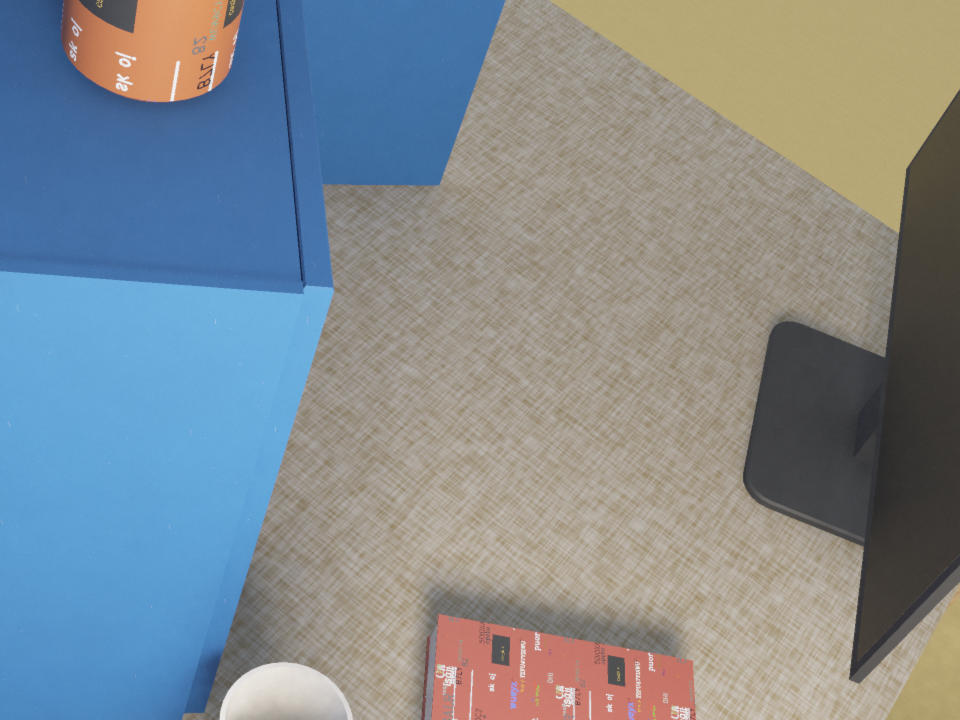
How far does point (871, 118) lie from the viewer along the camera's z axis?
2.95m

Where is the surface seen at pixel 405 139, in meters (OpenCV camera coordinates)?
(-0.065, -0.193, 1.333)

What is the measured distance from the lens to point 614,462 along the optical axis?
1.25m

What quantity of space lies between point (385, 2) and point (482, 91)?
0.30 metres

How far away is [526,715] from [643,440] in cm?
30.8

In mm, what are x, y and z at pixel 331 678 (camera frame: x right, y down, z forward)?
(-103, 220, 1053)

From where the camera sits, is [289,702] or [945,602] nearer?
[289,702]

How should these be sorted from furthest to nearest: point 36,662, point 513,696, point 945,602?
point 945,602, point 513,696, point 36,662

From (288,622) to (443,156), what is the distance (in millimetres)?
480

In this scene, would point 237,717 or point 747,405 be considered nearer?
point 237,717

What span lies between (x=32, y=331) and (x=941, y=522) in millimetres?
624

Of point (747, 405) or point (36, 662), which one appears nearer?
point (36, 662)

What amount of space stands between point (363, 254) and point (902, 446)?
476mm

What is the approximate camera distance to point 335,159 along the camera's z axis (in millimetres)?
1331

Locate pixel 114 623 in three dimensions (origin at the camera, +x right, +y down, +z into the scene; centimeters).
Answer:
(-21.3, 15.4, 89.0)

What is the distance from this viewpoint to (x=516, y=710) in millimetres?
1040

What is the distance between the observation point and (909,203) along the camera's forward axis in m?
1.42

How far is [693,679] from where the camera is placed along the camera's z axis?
109.6cm

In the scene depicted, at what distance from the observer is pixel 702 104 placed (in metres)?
1.58

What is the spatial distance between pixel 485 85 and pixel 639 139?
163mm

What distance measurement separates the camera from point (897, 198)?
2.81 metres

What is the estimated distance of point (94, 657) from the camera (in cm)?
91.9

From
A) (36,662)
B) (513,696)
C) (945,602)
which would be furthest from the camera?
(945,602)
